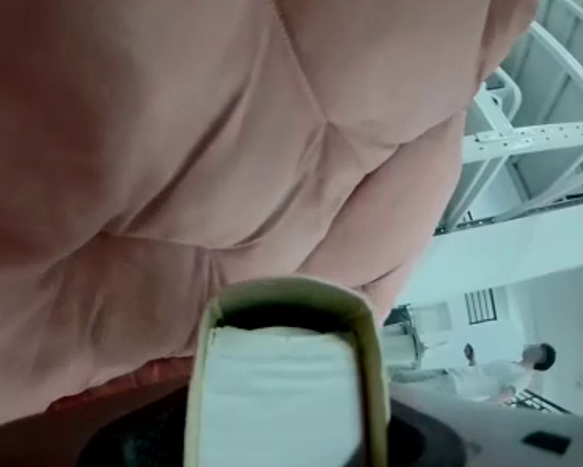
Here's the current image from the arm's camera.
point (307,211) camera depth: 21.5 centimetres
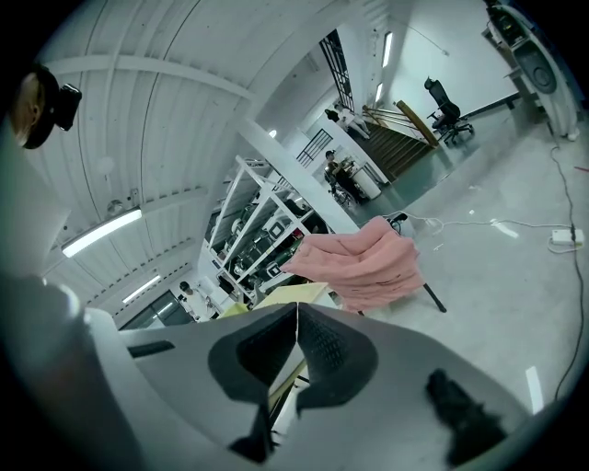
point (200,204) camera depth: 279.2 centimetres
